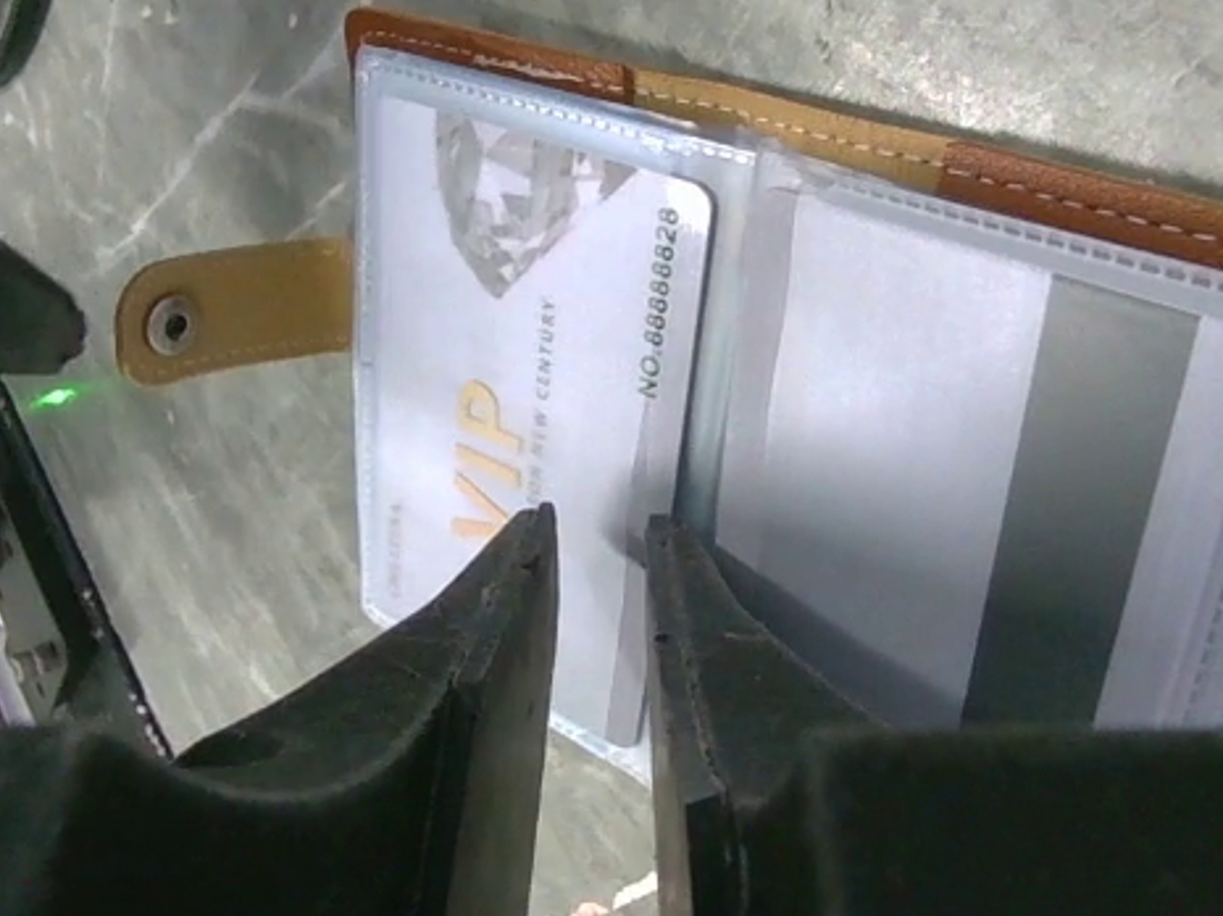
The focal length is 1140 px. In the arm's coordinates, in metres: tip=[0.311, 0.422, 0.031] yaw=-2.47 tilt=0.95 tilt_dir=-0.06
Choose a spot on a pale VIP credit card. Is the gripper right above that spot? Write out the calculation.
Pale VIP credit card: at (532, 361)
Spot straight below the gripper: (615, 531)
Gap right in the picture ≈ -0.014 m
Gap up in the picture ≈ 0.021 m
Picture right, in the arm's axes = (cos(yaw), sin(yaw)) = (cos(-2.47), sin(-2.47)) = (-0.783, -0.622)
Picture up, in the arm's axes = (-sin(yaw), cos(yaw)) = (0.622, -0.783)
Move = gap right * picture right + gap up * picture up = -0.014 * (-0.783, -0.622) + 0.021 * (0.622, -0.783) = (0.024, -0.008) m
Target = tip + move = (0.311, 0.422) + (0.024, -0.008) = (0.335, 0.414) m
Length of the move = sqrt(0.024^2 + (-0.008)^2) = 0.025 m
Lined up (within 0.02 m)? 0.025 >= 0.02, so no
